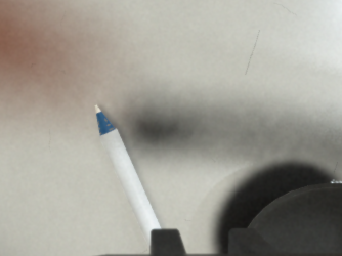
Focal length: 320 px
What is the Euclidean distance between pixel <153, 192> and the marker located at <127, 176>, in cm? Just the number. 2.9
Find the distance between pixel <18, 28> and pixel <77, 54>. Give it in cm. Just the number. 4.7
Along the viewing direction, how far away is pixel <153, 192>, in cm? Just the number. 24.6
what depth is pixel <77, 54> at
Give it in cm. Just the number. 23.0
What is the distance between the camera and the marker located at <127, 176>, in cm? Just the number. 22.9
Please report the distance between the lens and pixel <73, 237>. Give it in cm. Just the number. 24.4
At what distance from the camera does pixel <18, 28> appear, in cm? Just the number. 22.4
